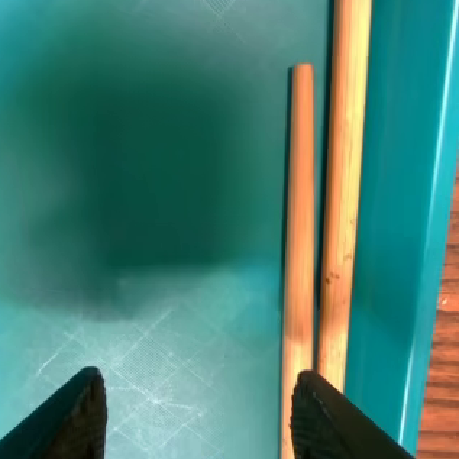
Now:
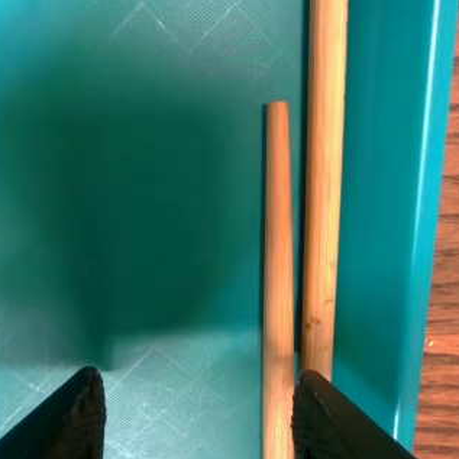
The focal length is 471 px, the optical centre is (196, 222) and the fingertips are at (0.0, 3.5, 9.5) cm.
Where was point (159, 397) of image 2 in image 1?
[185, 347]
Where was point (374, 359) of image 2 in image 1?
[390, 312]
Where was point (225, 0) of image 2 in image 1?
out of view
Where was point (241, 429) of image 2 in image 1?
[262, 378]
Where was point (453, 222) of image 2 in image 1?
out of view
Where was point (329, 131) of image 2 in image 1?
[352, 94]
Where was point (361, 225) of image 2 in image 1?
[380, 185]
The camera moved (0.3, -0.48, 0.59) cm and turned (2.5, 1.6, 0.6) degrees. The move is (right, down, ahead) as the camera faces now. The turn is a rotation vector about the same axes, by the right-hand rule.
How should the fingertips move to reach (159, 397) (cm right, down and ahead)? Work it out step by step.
Match in image 1: (185, 347)
Lens distortion: small
With the camera's turn undone = (185, 347) rotated by (-2.5, -1.6, -0.6) degrees = (173, 370)
Parallax in y = 370 − 397 = -27 px
Pixels from centre = 370 − 222 = 148 px
Depth = (focal length × move down − pixels from centre × move ahead) ÷ parallax = (471 × (-0.48) − 148 × 0.59) ÷ (-27) = (-226.08 − 87.32) ÷ (-27) = -313.4 ÷ (-27) = 11.6 cm
Right of the camera = (x − centre x) × depth ÷ focal length = (159 − 196) × 11.6 ÷ 471 = -0.9 cm
Down from the camera = (y − centre y) × depth ÷ focal length = (397 − 222) × 11.6 ÷ 471 = 4.3 cm
Offset = (right, down, depth) − fingertips = (-0.9, 4.3, 11.6) − (0.0, 3.5, 9.5) = (-0.9, 0.8, 2.1) cm
If I closed now, would that point be between the fingertips? no
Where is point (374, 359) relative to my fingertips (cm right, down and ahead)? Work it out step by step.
Match in image 1: (390, 312)
Lens distortion: small
With the camera's turn undone = (390, 312) rotated by (-2.5, -1.6, -0.6) degrees = (378, 330)
Parallax in y = 330 − 359 = -29 px
Pixels from centre = 330 − 222 = 108 px
Depth = (focal length × move down − pixels from centre × move ahead) ÷ parallax = (471 × (-0.48) − 108 × 0.59) ÷ (-29) = (-226.08 − 63.72) ÷ (-29) = -289.8 ÷ (-29) = 10.0 cm
Right of the camera = (x − centre x) × depth ÷ focal length = (374 − 196) × 10.0 ÷ 471 = 3.8 cm
Down from the camera = (y − centre y) × depth ÷ focal length = (359 − 222) × 10.0 ÷ 471 = 2.9 cm
Offset = (right, down, depth) − fingertips = (3.8, 2.9, 10.0) − (0.0, 3.5, 9.5) = (3.8, -0.6, 0.5) cm
If I closed now, would that point be between the fingertips? maybe
